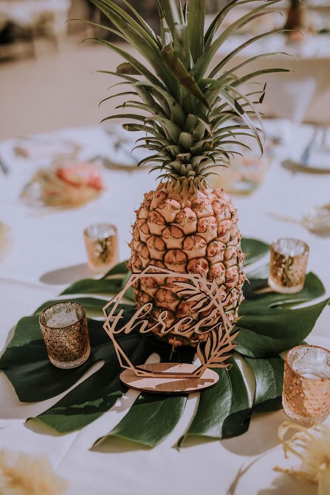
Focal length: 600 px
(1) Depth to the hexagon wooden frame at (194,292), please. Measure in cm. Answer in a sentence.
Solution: In this image, the depth of the hexagon wooden frame at (194,292) is roughly 58.3 cm.
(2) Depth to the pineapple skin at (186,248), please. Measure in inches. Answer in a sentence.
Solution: The depth of the pineapple skin at (186,248) is 23.3 in.
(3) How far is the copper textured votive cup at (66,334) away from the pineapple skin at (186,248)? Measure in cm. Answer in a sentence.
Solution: The distance separating the copper textured votive cup at (66,334) and the pineapple skin at (186,248) is roughly 15.2 cm.
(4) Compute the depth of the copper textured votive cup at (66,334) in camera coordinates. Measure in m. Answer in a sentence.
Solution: The camera is separated from the copper textured votive cup at (66,334) by 0.611 m.
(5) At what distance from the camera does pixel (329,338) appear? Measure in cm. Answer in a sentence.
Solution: The distance between the lens and pixel (329,338) is 66.0 cm.
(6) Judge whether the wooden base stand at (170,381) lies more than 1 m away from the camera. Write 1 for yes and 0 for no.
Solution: 0
